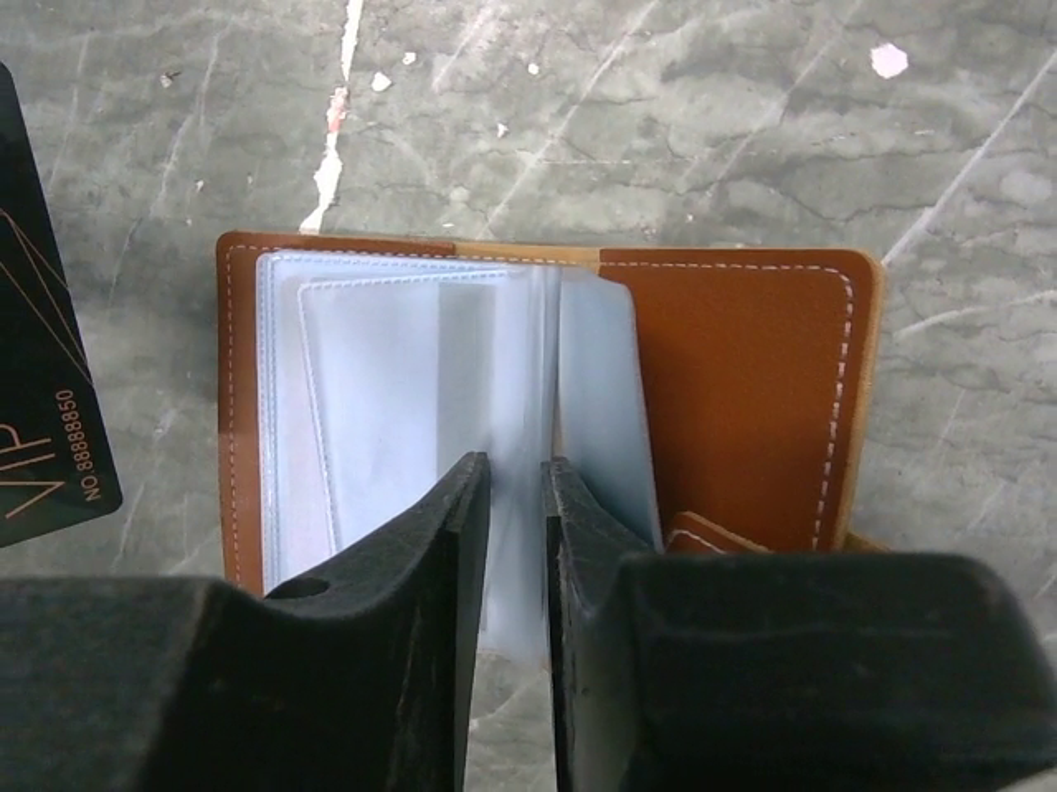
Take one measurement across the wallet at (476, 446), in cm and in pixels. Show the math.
Real size ≈ 15.6 cm
Endpoints: (219, 439), (858, 458)
Size in pixels = √((858 − 219)² + (458 − 439)²) = 639 px
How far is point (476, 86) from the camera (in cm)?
14.7
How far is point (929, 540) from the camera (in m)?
0.152
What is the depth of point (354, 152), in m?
0.153
